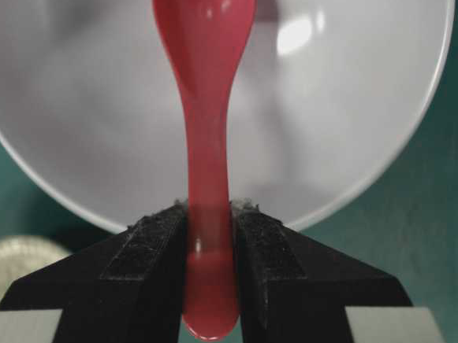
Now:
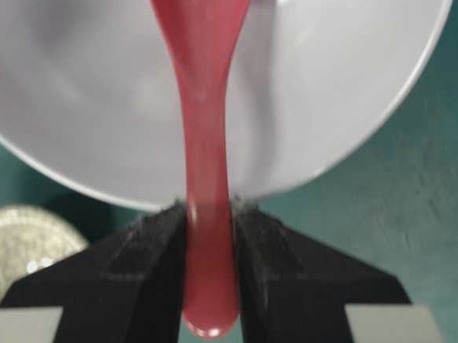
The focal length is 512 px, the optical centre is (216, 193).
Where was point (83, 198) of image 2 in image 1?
[86, 231]
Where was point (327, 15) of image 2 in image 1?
[330, 86]
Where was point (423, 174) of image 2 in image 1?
[406, 231]
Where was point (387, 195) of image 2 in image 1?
[372, 248]
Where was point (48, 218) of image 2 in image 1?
[55, 249]
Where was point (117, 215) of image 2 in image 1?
hidden
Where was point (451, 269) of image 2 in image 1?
hidden
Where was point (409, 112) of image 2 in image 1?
[397, 175]
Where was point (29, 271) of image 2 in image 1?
hidden
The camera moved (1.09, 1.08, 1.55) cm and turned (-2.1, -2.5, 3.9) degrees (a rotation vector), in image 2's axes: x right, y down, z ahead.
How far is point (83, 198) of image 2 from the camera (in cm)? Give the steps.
Same point in image 1: (86, 231)
Lens distortion: small
With the camera's turn undone = (86, 231) rotated by (2.1, 2.5, -3.9) degrees = (112, 220)
Disparity in x = 112 - 83 = 29 px
Pixels from centre = 112 - 216 = -104 px
Depth = (focal length * move right - pixels from centre * move ahead) / disparity = (512 * 1.09 - (-104) * 1.55) / 29 = (558.08 - (-161.2)) / 29 = 719.28 / 29 = 24.8 cm
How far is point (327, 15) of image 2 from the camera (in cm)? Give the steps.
Same point in image 1: (330, 86)
Lens distortion: small
With the camera's turn undone = (330, 86) rotated by (2.1, 2.5, -3.9) degrees = (346, 57)
Disparity in y = 57 - 15 = 42 px
Pixels from centre = 57 - 193 = -136 px
Depth = (focal length * move down - pixels from centre * move ahead) / disparity = (512 * 1.08 - (-136) * 1.55) / 42 = (552.96 - (-210.8)) / 42 = 763.76 / 42 = 18.2 cm
